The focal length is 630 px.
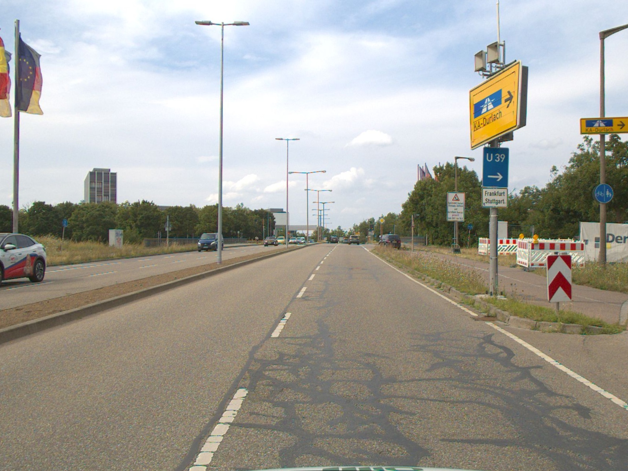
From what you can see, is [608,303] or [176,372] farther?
[608,303]

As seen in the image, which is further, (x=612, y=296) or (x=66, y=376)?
(x=612, y=296)

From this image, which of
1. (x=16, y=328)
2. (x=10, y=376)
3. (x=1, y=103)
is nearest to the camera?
(x=10, y=376)

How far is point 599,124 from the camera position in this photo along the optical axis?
793 inches

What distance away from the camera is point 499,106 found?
1410 cm

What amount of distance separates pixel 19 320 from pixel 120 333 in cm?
154

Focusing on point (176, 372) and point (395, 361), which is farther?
point (395, 361)

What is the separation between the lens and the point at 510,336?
9418 mm

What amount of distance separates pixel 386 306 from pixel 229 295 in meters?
4.11

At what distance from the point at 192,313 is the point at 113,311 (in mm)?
1592

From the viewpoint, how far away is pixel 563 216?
64.9 meters

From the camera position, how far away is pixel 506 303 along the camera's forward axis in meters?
12.1

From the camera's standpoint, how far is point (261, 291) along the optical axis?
54.0ft

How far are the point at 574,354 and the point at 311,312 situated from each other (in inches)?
207

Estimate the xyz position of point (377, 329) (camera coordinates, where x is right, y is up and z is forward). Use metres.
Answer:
(1.01, -1.42, 10.00)

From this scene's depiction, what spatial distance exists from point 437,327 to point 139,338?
459 centimetres

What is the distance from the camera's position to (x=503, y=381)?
21.8ft

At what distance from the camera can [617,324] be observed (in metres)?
10.7

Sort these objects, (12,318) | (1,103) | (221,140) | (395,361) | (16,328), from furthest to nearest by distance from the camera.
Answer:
(1,103), (221,140), (12,318), (16,328), (395,361)

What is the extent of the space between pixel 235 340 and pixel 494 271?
53.8ft

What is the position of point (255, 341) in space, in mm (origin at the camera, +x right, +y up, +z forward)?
(-824, -1417, 8960)

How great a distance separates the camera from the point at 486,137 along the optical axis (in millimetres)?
14661

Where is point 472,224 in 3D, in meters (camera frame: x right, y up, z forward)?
(17.81, 1.15, 70.67)
